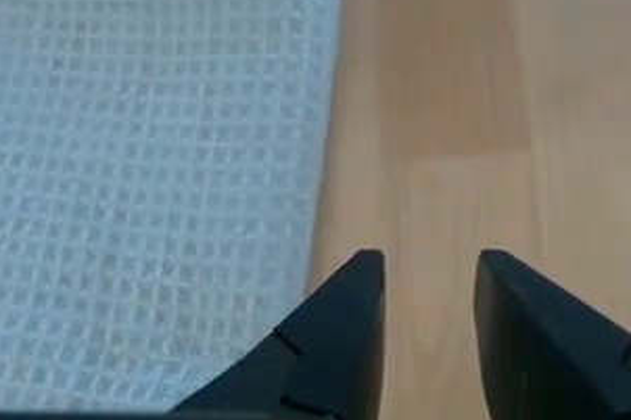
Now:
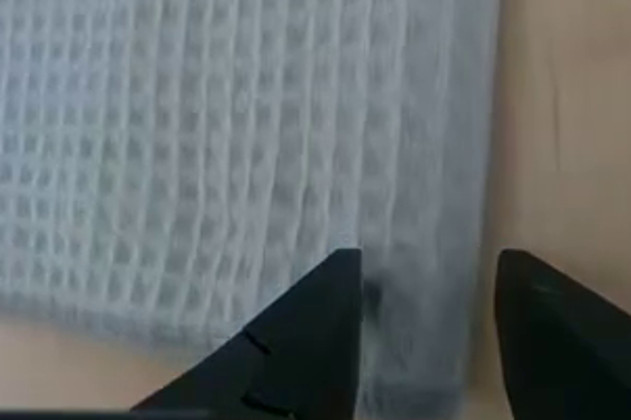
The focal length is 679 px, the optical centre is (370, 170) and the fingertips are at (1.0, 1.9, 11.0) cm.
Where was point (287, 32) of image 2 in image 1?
[184, 243]
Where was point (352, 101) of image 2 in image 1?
[225, 291]
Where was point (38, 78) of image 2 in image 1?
out of view
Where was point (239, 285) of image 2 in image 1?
[134, 401]
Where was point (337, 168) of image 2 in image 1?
[215, 332]
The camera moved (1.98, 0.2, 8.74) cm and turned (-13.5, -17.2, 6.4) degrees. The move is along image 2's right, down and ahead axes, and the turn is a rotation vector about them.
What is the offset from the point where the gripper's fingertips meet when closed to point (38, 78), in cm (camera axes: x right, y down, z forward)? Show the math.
Same point in image 1: out of view, so can't triangulate
Estimated depth ~ 16.3 cm
Right of the camera = (x - centre x) * depth / focal length = (38 - 370) * 16.3 / 679 = -8.0 cm
Down from the camera = (y - centre y) * depth / focal length = (78 - 170) * 16.3 / 679 = -2.2 cm
Offset = (right, down, depth) - fingertips = (-8.0, -2.2, 16.3) - (1.0, 1.9, 11.0) = (-9.0, -4.1, 5.3) cm
Between the fingers? no
